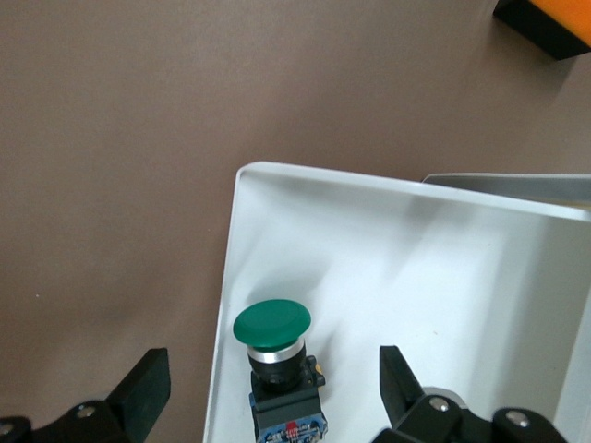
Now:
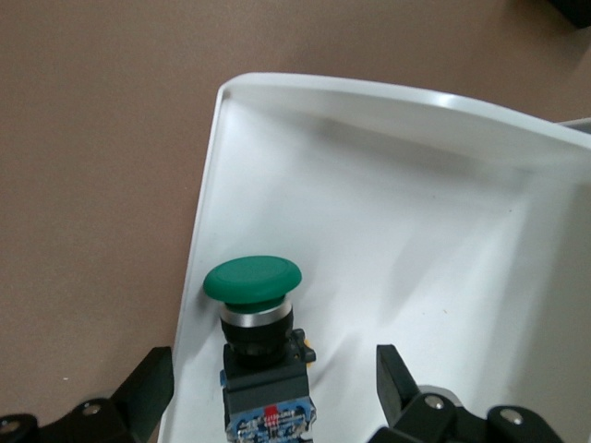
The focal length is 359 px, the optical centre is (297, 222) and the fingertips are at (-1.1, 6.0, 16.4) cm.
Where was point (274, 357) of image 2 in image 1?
[292, 383]
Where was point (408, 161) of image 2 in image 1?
[398, 211]
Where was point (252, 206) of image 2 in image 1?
[269, 257]
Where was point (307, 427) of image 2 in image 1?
[320, 437]
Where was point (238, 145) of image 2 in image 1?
[254, 212]
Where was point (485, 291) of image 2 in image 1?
[470, 313]
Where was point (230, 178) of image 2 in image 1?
[249, 239]
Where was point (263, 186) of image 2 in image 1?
[278, 240]
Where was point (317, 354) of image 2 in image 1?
[326, 379]
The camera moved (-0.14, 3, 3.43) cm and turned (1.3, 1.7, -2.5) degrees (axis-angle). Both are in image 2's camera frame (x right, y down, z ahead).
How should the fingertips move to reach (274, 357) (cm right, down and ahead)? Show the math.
In image 1: (292, 383)
Lens distortion: small
With the camera's turn undone = (292, 383) rotated by (-1.3, -1.7, 2.5) degrees = (274, 392)
Shift in y = 392 - 357 = 35 px
Pixels from centre = 392 - 222 = 170 px
Depth = (focal length × move down - pixels from centre × move ahead) / shift = (359 × 3 - 170 × 3.43) / 35 = (1077 - 583.1) / 35 = 493.9 / 35 = 14.1 cm
Right of the camera = (x - centre x) × depth / focal length = (274 - 297) × 14.1 / 359 = -0.9 cm
Down from the camera = (y - centre y) × depth / focal length = (357 - 222) × 14.1 / 359 = 5.3 cm
Offset = (right, down, depth) - fingertips = (-0.9, 5.3, 14.1) - (-1.1, 6.0, 16.4) = (0.2, -0.7, -2.3) cm
Between the fingers? yes
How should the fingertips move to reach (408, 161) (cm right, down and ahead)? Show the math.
In image 1: (398, 211)
Lens distortion: small
With the camera's turn undone = (398, 211) rotated by (-1.3, -1.7, 2.5) degrees = (387, 223)
Shift in y = 223 - 161 = 62 px
Pixels from centre = 223 - 222 = 1 px
Depth = (focal length × move down - pixels from centre × move ahead) / shift = (359 × 3 - 1 × 3.43) / 62 = (1077 - 3.43) / 62 = 1073.57 / 62 = 17.3 cm
Right of the camera = (x - centre x) × depth / focal length = (408 - 297) × 17.3 / 359 = 5.3 cm
Down from the camera = (y - centre y) × depth / focal length = (161 - 222) × 17.3 / 359 = -2.9 cm
Offset = (right, down, depth) - fingertips = (5.3, -2.9, 17.3) - (-1.1, 6.0, 16.4) = (6.4, -8.9, 0.9) cm
Between the fingers? no
